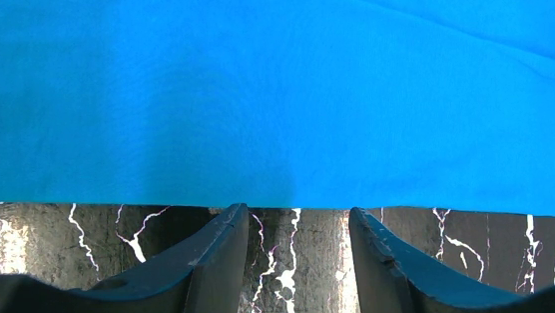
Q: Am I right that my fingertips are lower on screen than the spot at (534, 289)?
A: No
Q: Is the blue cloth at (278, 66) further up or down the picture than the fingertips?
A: Up
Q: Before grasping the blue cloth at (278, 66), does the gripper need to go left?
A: Yes
